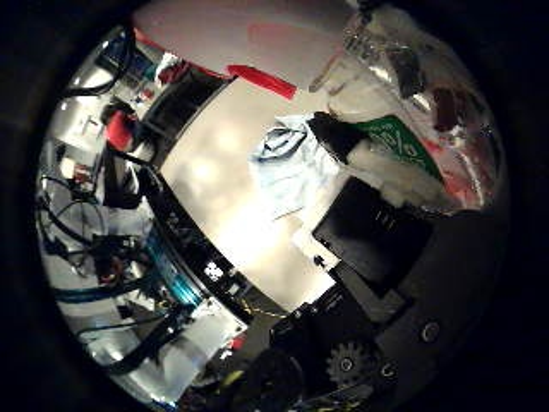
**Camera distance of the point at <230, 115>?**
Roughly 42.2 cm.

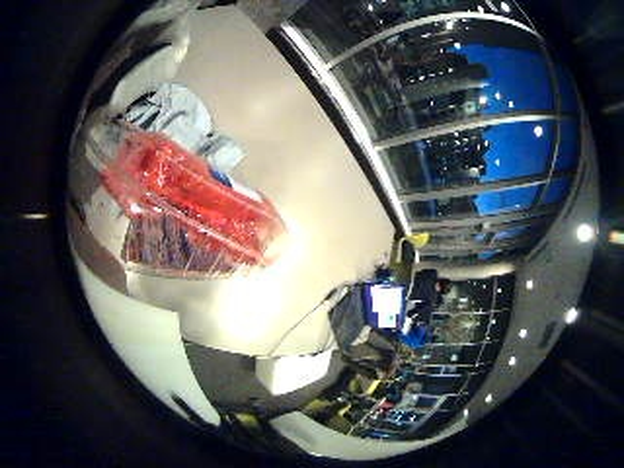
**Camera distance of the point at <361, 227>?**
Roughly 79.0 cm.

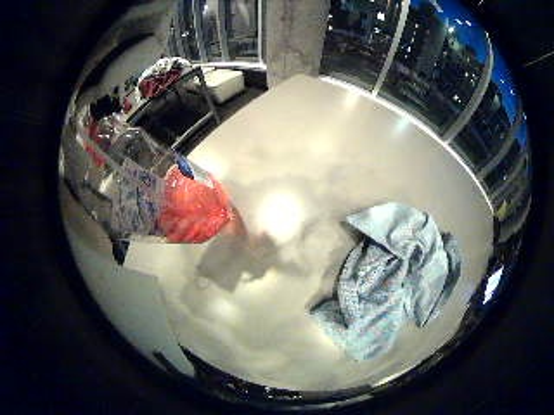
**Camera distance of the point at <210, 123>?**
Roughly 122.0 cm.

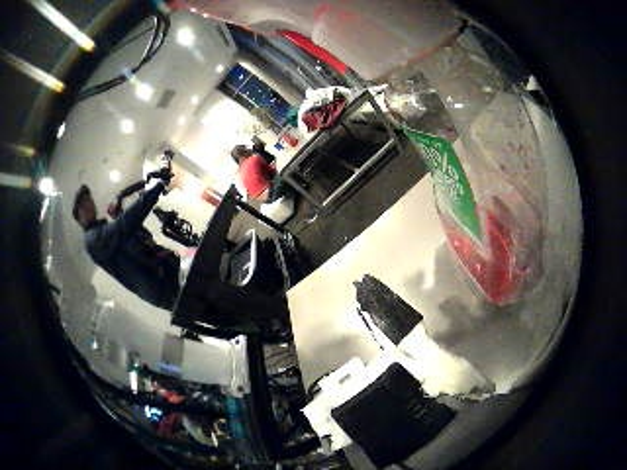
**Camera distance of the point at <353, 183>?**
Roughly 141.2 cm.

